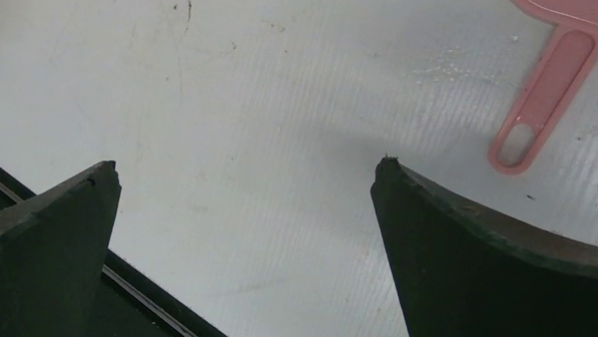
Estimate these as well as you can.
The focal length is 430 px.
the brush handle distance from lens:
22 cm
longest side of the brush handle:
8 cm
